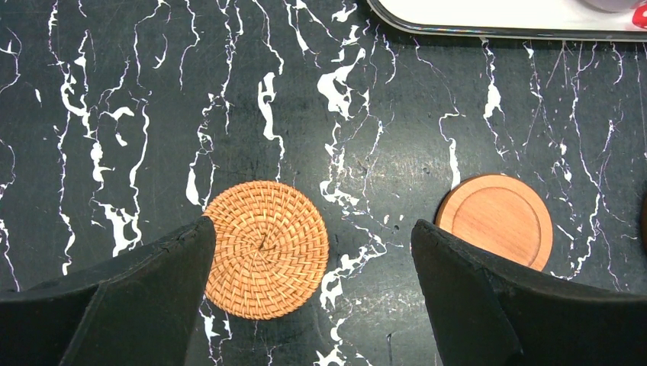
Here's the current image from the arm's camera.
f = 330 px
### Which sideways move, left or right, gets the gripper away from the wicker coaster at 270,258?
right

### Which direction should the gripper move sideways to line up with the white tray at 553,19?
right

